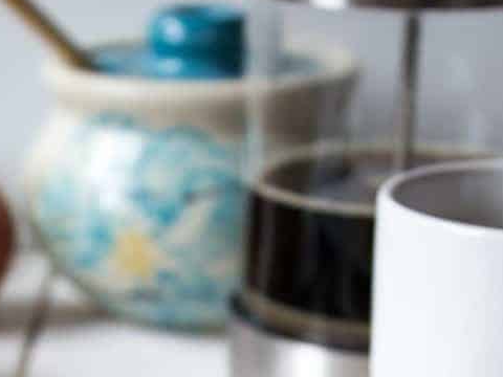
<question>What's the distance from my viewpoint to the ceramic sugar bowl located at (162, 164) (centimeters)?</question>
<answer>Roughly 82.9cm</answer>
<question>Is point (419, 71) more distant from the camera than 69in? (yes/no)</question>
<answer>No</answer>
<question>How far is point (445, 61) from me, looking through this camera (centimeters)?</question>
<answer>Roughly 76.6cm</answer>
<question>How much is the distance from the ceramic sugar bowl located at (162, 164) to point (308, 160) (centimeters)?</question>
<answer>Roughly 7.7cm</answer>
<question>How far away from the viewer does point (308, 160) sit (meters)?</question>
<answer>Roughly 0.771m</answer>
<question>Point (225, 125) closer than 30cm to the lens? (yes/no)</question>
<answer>No</answer>
